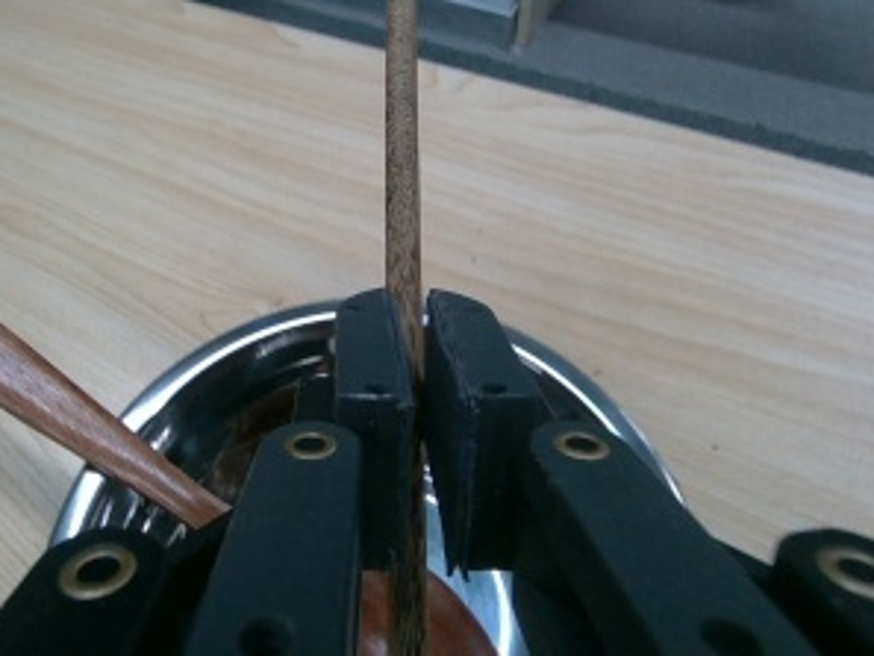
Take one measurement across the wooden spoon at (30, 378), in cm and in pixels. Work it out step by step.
Actual span ≈ 1.4 cm
Opposite edges: (6, 411), (45, 359)
Apparent span = √((45 - 6)² + (411 - 359)²) = 65 px
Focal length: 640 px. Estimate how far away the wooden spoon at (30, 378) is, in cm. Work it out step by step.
Distance = focal length · actual span / apparent span = 640 · 1.4 / 65 = 13.8 cm
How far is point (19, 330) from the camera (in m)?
0.237
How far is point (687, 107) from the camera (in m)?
1.244
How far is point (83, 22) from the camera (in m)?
0.379
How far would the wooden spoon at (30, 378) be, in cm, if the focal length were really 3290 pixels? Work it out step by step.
Distance = focal length · actual span / apparent span = 3290 · 1.4 / 65 = 70.9 cm
